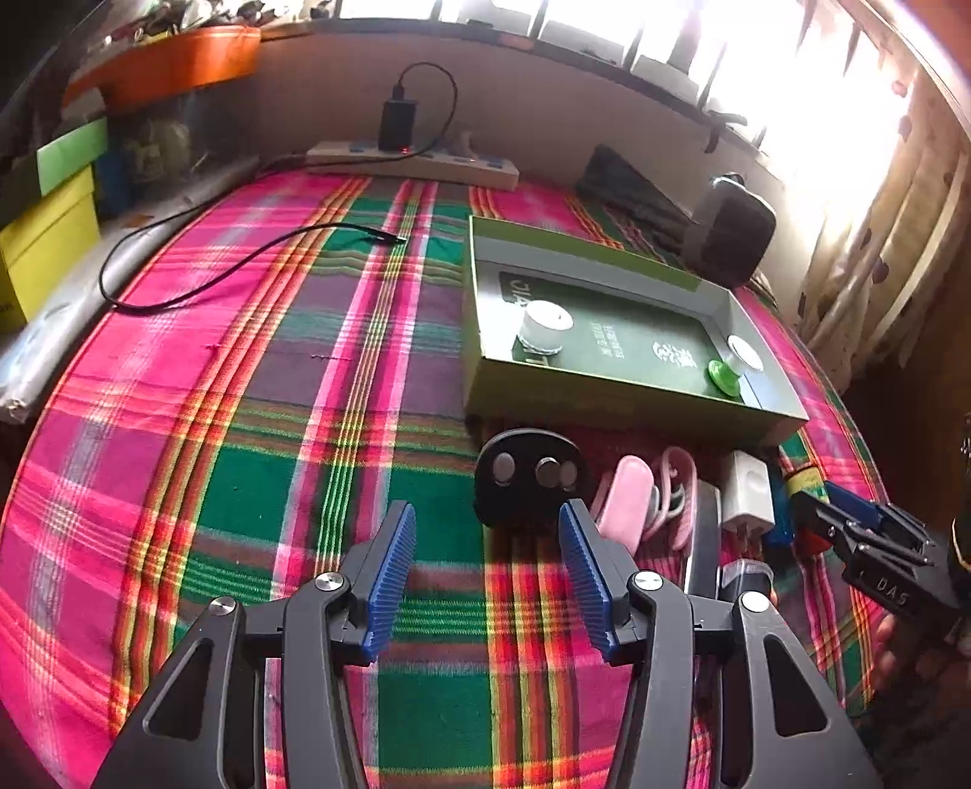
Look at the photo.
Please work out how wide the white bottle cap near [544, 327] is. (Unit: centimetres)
2.4 cm
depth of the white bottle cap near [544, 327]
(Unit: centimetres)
18.9 cm
